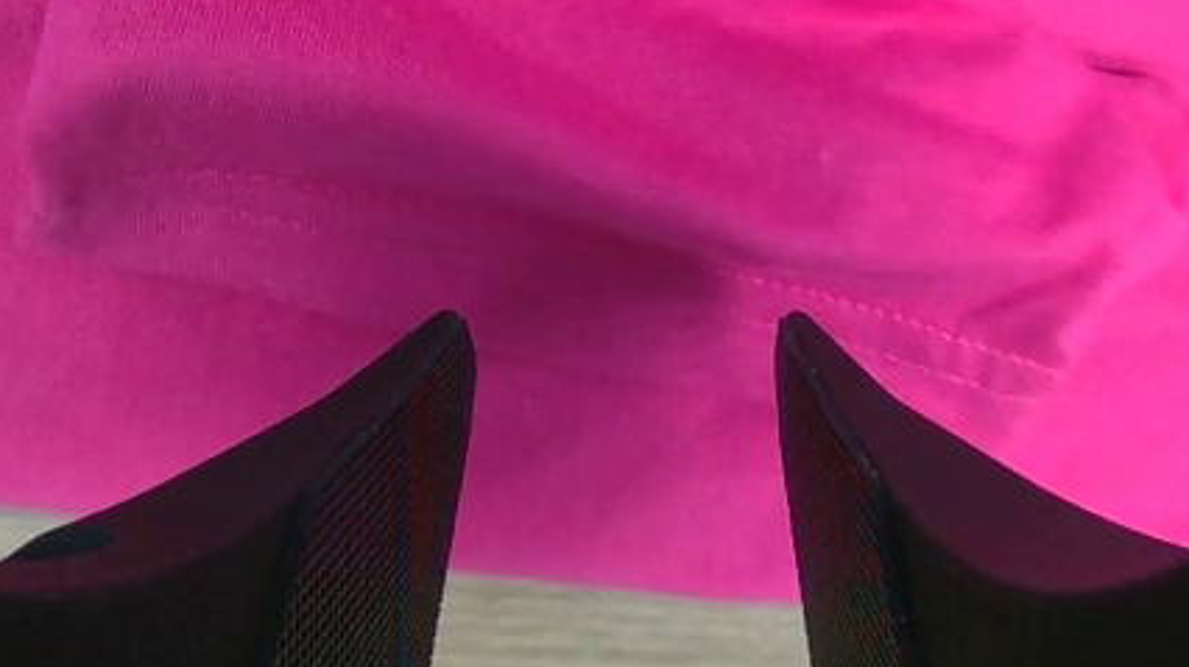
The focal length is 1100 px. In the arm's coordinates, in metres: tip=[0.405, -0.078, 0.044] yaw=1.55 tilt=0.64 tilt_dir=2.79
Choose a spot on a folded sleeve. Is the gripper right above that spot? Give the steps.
Folded sleeve: at (545, 121)
Going straight down, the gripper lands at: (600, 284)
Offset right in the image ≈ -0.009 m
Offset up in the image ≈ 0.027 m
Image right, in the arm's axes = (cos(yaw), sin(yaw)) = (cos(1.55), sin(1.55)) = (0.021, 1.000)
Image up, in the arm's axes = (-sin(yaw), cos(yaw)) = (-1.000, 0.021)
Move = offset right · image right + offset up · image up = -0.009 · (0.021, 1.000) + 0.027 · (-1.000, 0.021) = (-0.027, -0.008) m
Target = tip + move = (0.405, -0.078) + (-0.027, -0.008) = (0.378, -0.086) m
Distance to move = √((-0.027)² + (-0.008)²) = 0.028 m
Lined up (within 0.02 m)? 0.028 ≥ 0.02, so no
